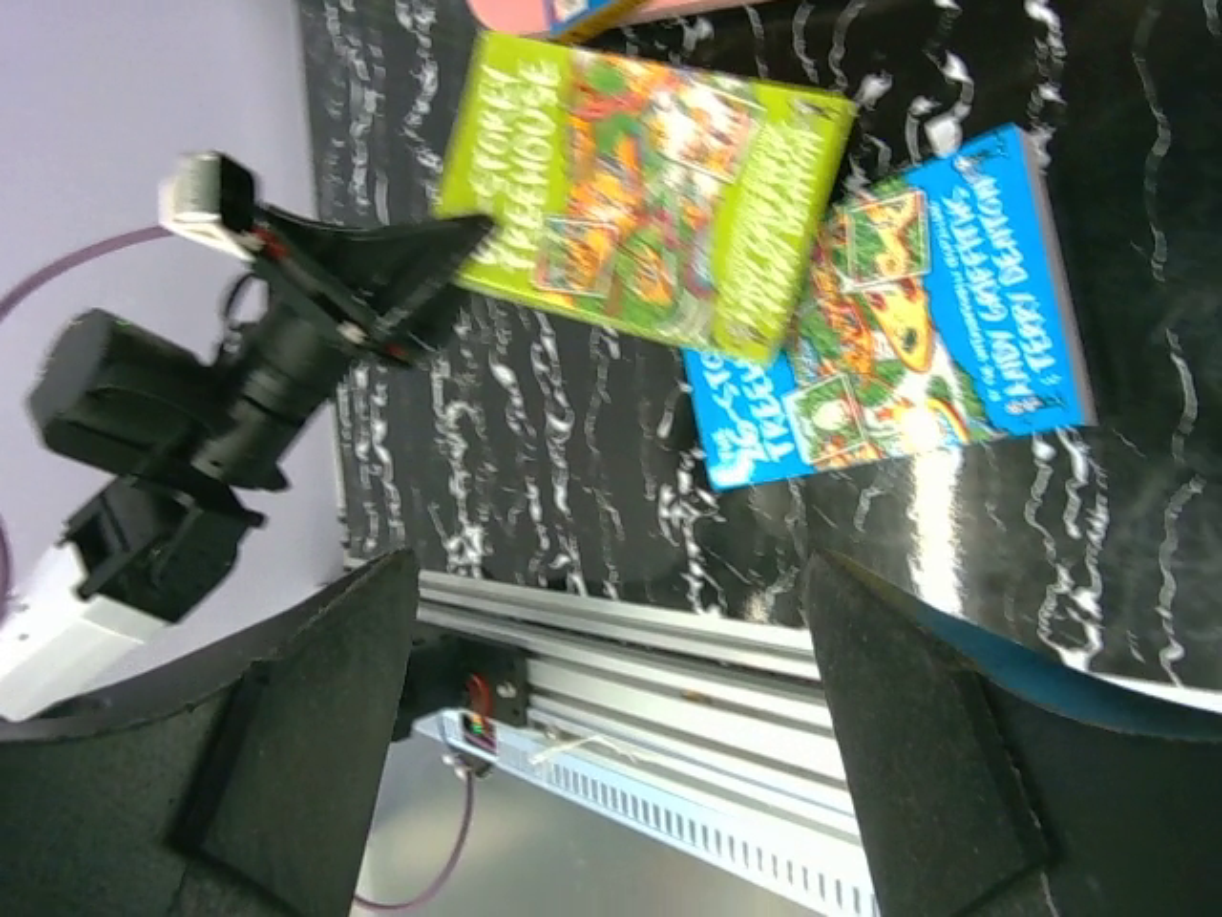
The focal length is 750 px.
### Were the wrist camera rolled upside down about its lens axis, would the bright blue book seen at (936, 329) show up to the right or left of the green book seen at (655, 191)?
Left.

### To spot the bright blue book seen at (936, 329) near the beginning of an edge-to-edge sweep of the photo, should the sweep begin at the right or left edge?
Right.

